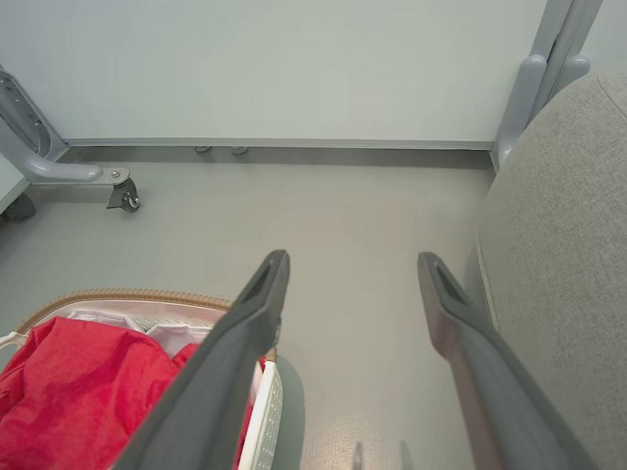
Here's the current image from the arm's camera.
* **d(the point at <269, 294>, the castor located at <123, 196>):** 67 centimetres
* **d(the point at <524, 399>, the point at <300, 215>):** 57 centimetres
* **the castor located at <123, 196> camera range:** 65 centimetres
